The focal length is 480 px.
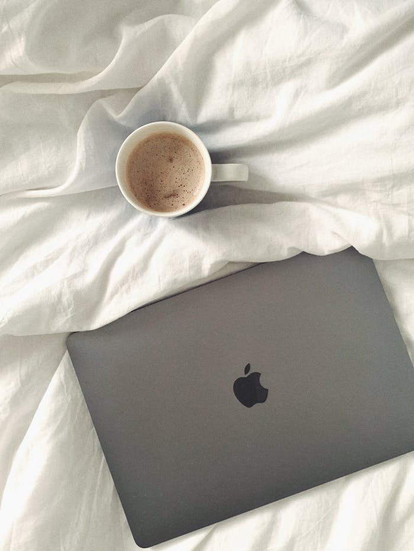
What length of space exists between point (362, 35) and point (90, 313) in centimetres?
49

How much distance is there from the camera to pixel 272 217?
677mm

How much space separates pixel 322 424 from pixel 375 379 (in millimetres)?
96

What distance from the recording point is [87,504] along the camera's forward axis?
664 millimetres

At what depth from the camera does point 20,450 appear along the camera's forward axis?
661 mm

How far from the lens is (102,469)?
68 centimetres

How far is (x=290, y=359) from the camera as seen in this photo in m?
0.65

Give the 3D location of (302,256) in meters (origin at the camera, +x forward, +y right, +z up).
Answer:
(0.67, 0.13, 0.03)

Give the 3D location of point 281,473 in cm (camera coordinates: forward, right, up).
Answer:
(64, 10, -27)

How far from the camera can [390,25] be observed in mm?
570

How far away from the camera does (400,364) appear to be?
25.7 inches

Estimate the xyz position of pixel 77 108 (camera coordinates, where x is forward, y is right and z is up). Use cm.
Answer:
(66, -18, 23)

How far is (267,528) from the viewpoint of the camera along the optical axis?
2.17 ft

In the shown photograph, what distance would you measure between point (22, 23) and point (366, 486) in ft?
2.45

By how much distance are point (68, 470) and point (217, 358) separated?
26 centimetres

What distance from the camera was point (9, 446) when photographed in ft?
2.19

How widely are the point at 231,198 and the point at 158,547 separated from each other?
0.50 metres

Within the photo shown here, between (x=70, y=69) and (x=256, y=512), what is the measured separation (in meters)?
0.64
